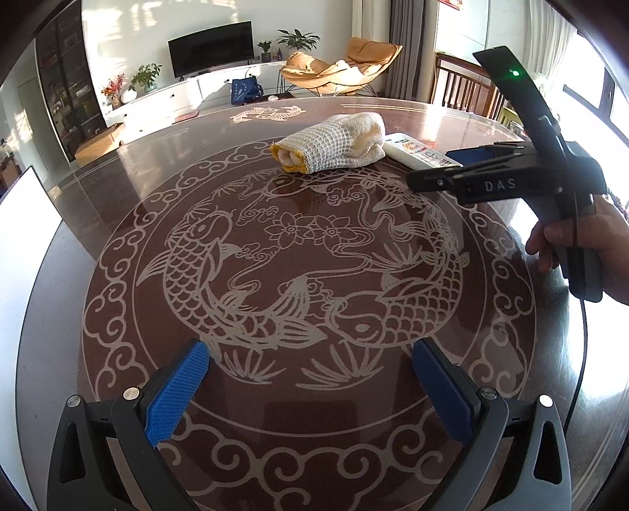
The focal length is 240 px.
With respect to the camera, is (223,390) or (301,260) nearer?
(223,390)

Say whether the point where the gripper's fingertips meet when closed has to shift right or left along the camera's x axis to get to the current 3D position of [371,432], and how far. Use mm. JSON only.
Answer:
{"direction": "right", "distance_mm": 29}

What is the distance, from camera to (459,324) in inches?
4.66

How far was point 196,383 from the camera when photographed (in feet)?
0.30

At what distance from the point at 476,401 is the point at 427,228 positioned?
0.436ft

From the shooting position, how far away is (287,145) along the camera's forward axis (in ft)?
0.57

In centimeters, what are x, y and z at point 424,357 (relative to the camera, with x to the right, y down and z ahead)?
(5.2, 3.8, 9.5)

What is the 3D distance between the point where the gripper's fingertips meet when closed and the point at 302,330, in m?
0.01

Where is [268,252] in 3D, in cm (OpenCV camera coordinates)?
(-2.5, -1.2, 14.9)

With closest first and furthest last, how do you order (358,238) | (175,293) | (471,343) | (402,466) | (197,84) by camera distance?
(402,466), (471,343), (175,293), (358,238), (197,84)

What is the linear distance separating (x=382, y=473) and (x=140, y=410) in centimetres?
10.1

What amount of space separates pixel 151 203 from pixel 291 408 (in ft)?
0.69

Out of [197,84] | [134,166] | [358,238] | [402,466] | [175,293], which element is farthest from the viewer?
[197,84]

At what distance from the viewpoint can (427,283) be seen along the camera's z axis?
13.4cm

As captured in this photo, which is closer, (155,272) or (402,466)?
(402,466)

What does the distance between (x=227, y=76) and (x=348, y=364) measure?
8.938ft

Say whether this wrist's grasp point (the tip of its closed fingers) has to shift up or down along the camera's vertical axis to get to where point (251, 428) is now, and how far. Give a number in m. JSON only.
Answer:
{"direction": "down", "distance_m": 0.036}

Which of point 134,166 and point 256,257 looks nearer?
point 256,257

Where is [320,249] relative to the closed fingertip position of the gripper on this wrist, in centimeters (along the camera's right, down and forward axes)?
(0.8, -4.9, 1.9)

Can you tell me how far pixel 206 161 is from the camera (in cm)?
22.5

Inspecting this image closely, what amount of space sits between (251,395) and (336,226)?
0.383 ft

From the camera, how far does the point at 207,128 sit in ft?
0.95

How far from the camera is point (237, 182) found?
0.644 feet

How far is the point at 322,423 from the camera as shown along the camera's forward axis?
0.09 meters

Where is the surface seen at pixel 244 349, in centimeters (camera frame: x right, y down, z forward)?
(-3.2, 3.8, 11.4)

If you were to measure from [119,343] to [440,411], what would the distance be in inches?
6.81

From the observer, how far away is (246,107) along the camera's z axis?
1.128ft
